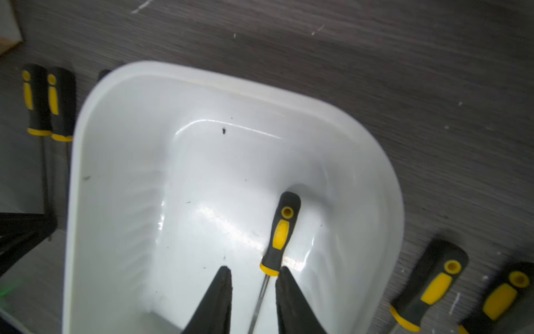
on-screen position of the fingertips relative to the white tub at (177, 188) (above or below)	below
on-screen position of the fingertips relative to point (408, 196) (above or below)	below
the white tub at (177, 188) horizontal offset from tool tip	left by 2.8 inches
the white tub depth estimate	6.4 inches
